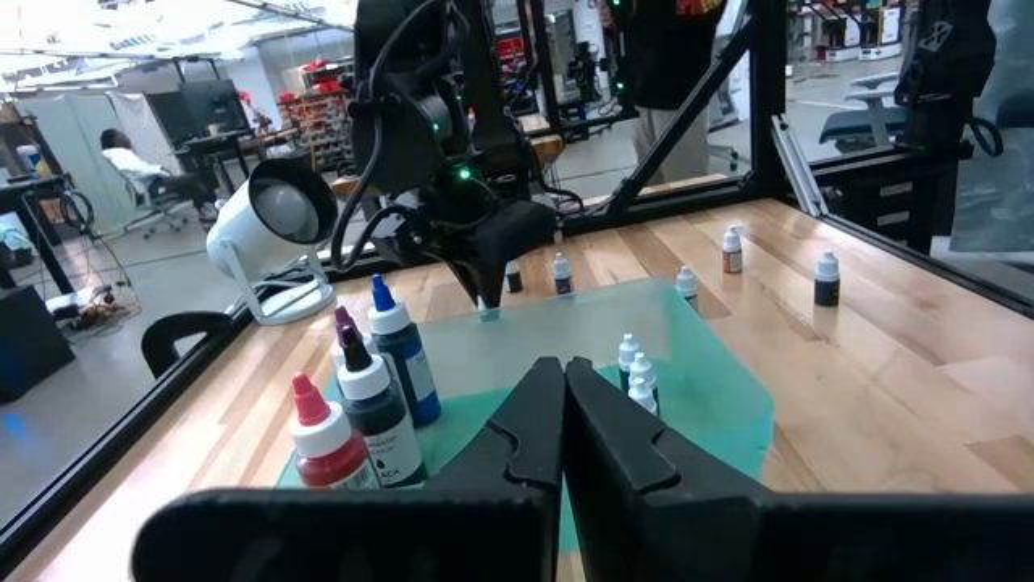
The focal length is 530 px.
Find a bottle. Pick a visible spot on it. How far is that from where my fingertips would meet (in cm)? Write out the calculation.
Where the fingertips would meet: at (569, 388), depth ≈ 11.0 cm
Bottle: at (332, 463), depth ≈ 25.1 cm
Forward = object depth − fingertip depth = 25.1 − 11.0 = 14.1 cm
Right of the fingertips ≈ -10.1 cm
Down from the fingertips ≈ 6.1 cm
Straight-line distance = √(forward² + right² + down²) = √(14.1² + (-10.1)² + 6.1²) = 18.4 cm
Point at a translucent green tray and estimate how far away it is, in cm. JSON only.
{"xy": [482, 346], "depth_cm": 43.2}
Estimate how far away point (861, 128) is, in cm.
265.8
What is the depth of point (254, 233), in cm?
60.5
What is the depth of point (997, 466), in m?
0.278
